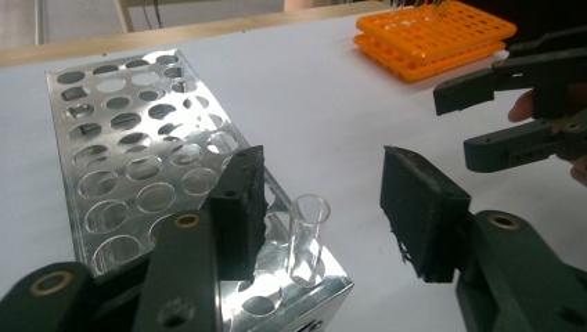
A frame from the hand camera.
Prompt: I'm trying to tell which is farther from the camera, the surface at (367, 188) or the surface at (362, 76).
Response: surface at (362, 76)

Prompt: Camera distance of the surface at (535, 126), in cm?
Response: 15.5

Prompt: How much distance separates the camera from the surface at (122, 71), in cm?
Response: 23.3

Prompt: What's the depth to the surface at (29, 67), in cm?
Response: 35.2

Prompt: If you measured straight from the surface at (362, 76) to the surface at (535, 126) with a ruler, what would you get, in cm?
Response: 27.6

